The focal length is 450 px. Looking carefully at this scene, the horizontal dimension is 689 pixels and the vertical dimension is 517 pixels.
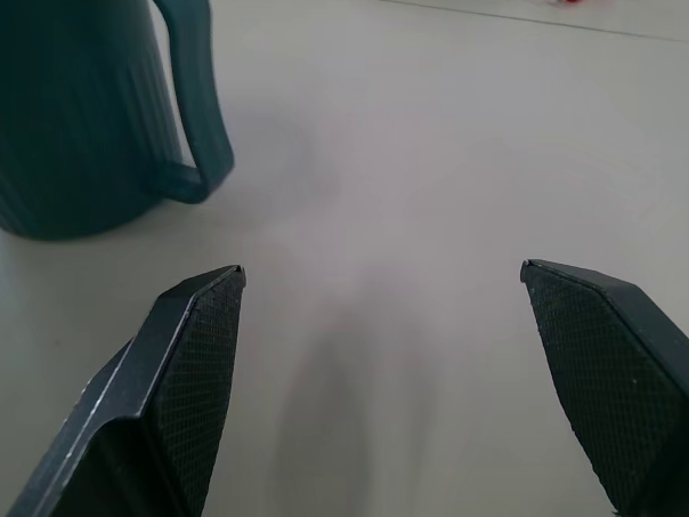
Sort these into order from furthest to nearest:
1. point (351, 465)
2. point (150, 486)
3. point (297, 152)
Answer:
point (297, 152) > point (351, 465) > point (150, 486)

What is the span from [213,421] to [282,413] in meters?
0.049

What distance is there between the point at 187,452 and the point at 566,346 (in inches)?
2.66

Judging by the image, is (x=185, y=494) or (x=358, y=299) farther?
(x=358, y=299)

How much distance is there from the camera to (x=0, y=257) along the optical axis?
156mm

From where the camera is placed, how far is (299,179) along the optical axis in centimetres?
17.7

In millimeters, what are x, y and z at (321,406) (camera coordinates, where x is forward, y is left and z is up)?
(124, 6, -41)

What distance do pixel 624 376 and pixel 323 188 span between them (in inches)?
5.04

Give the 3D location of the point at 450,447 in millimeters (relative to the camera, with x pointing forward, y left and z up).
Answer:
(118, -28, -50)

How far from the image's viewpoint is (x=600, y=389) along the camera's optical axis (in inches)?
2.84

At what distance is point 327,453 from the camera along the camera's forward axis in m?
0.116

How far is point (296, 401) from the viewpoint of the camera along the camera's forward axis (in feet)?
0.406

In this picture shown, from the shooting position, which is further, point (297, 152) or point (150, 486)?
point (297, 152)

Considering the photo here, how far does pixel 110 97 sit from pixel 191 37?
30 mm

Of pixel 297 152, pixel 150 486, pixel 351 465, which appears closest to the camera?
pixel 150 486

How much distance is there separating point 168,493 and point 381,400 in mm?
74

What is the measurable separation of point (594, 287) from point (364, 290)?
0.082m

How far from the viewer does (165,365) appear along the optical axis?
0.061 metres

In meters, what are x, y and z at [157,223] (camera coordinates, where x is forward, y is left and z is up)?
(0.162, 0.068, 0.013)

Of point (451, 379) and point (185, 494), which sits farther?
point (451, 379)

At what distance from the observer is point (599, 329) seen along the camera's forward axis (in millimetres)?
73

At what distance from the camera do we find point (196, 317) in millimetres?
71

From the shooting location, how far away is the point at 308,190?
17.5 centimetres
